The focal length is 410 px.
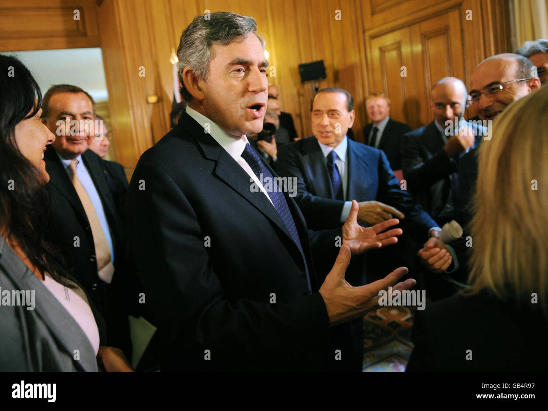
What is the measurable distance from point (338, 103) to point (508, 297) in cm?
216

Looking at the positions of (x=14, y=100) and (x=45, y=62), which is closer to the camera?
(x=14, y=100)

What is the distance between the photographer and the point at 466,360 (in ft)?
2.43

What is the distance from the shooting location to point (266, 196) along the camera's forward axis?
49.0 inches

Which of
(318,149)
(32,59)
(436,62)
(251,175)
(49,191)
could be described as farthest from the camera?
(32,59)

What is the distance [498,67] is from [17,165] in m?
2.12

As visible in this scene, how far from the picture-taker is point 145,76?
494cm

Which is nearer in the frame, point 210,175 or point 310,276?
point 210,175

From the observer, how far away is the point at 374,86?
5451 millimetres

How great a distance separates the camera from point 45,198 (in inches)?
43.8

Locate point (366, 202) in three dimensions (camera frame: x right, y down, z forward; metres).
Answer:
(0.51, -0.02, 2.25)

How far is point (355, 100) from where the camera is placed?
5541 millimetres

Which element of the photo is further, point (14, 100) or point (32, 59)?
point (32, 59)

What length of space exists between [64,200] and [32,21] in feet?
13.6

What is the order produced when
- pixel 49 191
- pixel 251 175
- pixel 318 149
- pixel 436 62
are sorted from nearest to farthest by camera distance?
1. pixel 251 175
2. pixel 49 191
3. pixel 318 149
4. pixel 436 62

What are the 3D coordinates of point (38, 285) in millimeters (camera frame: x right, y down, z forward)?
(-583, 198, 1005)

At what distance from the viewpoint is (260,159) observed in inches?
56.1

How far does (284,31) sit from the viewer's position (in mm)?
5637

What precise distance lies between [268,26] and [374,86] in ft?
5.46

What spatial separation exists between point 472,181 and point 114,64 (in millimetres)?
4556

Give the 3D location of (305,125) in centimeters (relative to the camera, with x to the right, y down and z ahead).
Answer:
(45, -114, 584)

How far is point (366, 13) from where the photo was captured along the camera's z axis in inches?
211

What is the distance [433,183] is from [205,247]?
6.40 feet
